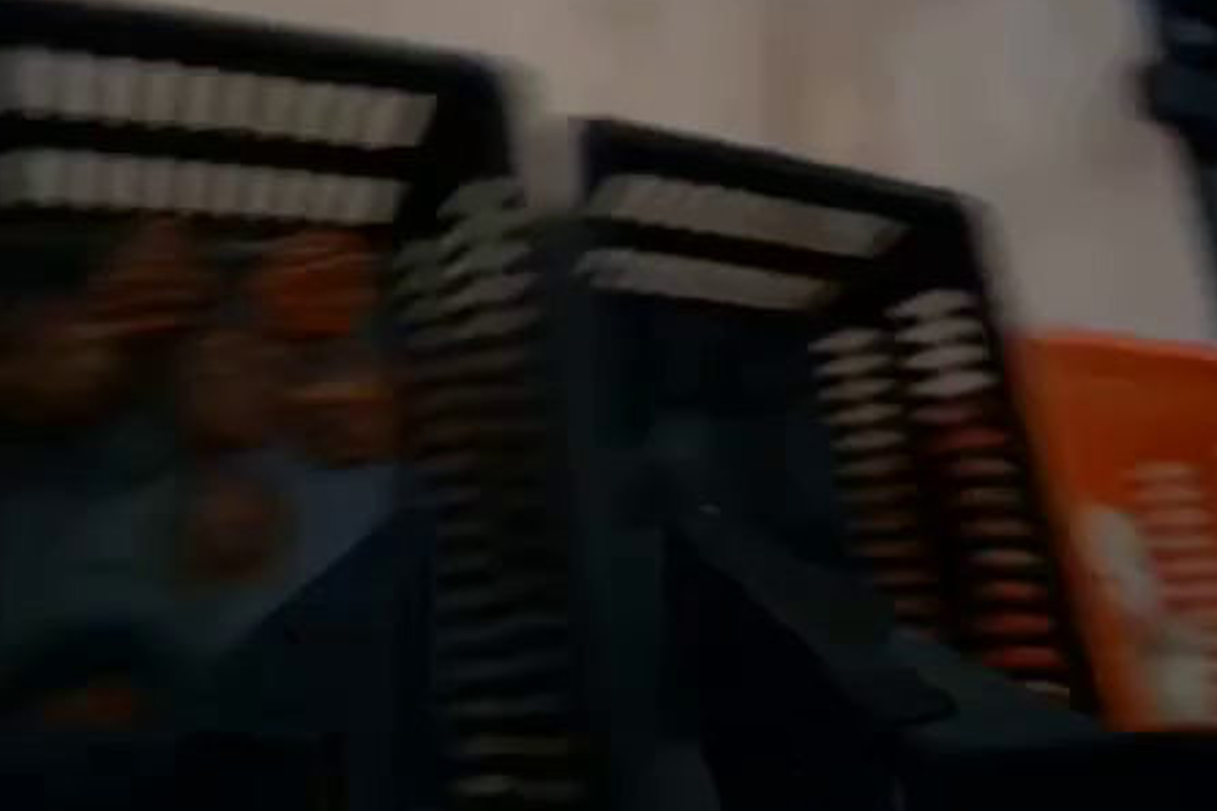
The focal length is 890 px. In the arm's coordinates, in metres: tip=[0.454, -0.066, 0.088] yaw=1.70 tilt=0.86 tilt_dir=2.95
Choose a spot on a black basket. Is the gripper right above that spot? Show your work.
Black basket: pixel (77, 116)
Spot straight below the gripper: (397, 664)
Offset right in the image ≈ -0.076 m
Offset up in the image ≈ 0.092 m
Image right, in the arm's axes = (cos(yaw), sin(yaw)) = (cos(1.70), sin(1.70)) = (-0.129, 0.992)
Image up, in the arm's axes = (-sin(yaw), cos(yaw)) = (-0.992, -0.129)
Move = offset right * image right + offset up * image up = -0.076 * (-0.129, 0.992) + 0.092 * (-0.992, -0.129) = (-0.081, -0.087) m
Goal = tip + move = (0.454, -0.066) + (-0.081, -0.087) = (0.373, -0.153) m
Length of the move = sqrt((-0.081)^2 + (-0.087)^2) = 0.119 m
Lined up (within 0.02 m)? 0.119 >= 0.02, so no
